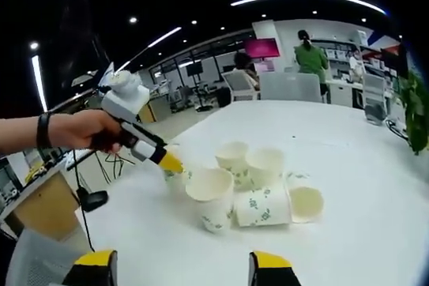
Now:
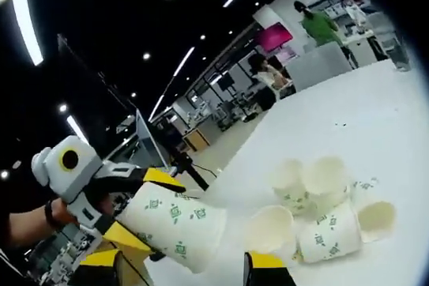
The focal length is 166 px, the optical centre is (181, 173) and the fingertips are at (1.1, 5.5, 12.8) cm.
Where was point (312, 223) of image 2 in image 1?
[248, 192]
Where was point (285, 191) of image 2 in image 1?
[228, 162]
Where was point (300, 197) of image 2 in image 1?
[240, 172]
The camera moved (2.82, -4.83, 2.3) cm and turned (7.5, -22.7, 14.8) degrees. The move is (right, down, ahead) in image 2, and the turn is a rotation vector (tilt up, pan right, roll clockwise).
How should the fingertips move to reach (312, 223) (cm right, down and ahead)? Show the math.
Same point in image 1: (248, 192)
Lens distortion: too large to triangulate
Depth ≈ 16.1 cm
Right of the camera ≈ 17.2 cm
Down from the camera ≈ 6.7 cm
From the fingertips = (right, down, depth) − fingertips = (17.2, 6.7, 16.1) − (1.1, 5.5, 12.8) = (16.1, 1.2, 3.3) cm
Between the fingers? no
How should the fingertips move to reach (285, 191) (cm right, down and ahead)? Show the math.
Same point in image 1: (228, 162)
Lens distortion: too large to triangulate
Depth ≈ 22.7 cm
Right of the camera ≈ 16.6 cm
Down from the camera ≈ 2.9 cm
From the fingertips = (right, down, depth) − fingertips = (16.6, 2.9, 22.7) − (1.1, 5.5, 12.8) = (15.5, -2.6, 9.9) cm
Between the fingers? no
